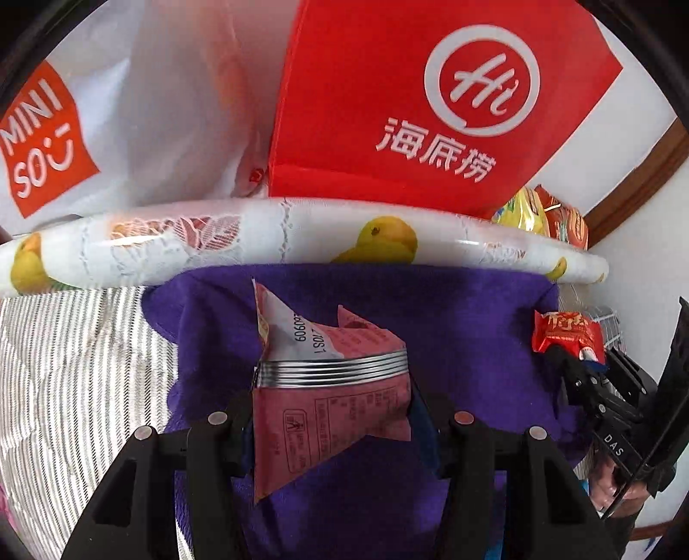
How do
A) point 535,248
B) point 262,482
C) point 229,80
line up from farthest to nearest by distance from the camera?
point 535,248 → point 229,80 → point 262,482

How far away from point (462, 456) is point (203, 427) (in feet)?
0.251

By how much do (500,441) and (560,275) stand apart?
0.962 ft

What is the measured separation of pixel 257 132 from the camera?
17.5 centimetres

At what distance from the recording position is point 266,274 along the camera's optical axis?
0.139m

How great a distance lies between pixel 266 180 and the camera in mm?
200

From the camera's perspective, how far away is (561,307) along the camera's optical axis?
10.98 inches

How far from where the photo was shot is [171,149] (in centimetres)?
10.7

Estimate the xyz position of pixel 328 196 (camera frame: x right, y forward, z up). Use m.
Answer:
(-0.008, 0.186, 0.074)

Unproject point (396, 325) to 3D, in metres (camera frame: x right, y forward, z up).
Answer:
(0.039, 0.176, -0.020)

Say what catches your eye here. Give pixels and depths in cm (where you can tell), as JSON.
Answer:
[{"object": "red paper bag", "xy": [409, 99], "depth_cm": 11.7}, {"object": "purple cloth", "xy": [465, 328], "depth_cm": 19.7}, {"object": "white plastic shopping bag", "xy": [129, 108]}, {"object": "dusky pink snack packet", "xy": [327, 414], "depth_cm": 8.3}, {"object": "striped mattress", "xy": [78, 366]}]

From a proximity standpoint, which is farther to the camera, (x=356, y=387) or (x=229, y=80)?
(x=229, y=80)

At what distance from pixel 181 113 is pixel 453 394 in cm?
24.5

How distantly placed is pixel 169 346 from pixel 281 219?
4.05 inches

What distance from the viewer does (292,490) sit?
0.375 feet

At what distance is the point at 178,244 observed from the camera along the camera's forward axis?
11.6cm

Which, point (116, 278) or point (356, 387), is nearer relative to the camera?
point (356, 387)

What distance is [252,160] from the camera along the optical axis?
0.591 ft
